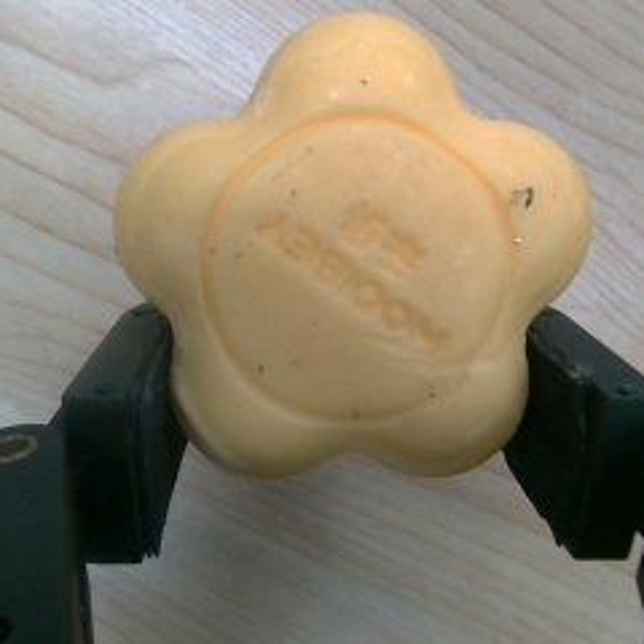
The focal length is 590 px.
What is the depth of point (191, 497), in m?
0.140
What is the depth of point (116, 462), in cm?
6.8
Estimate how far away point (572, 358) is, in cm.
7.7
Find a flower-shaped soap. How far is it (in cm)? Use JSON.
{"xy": [355, 221], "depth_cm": 6.8}
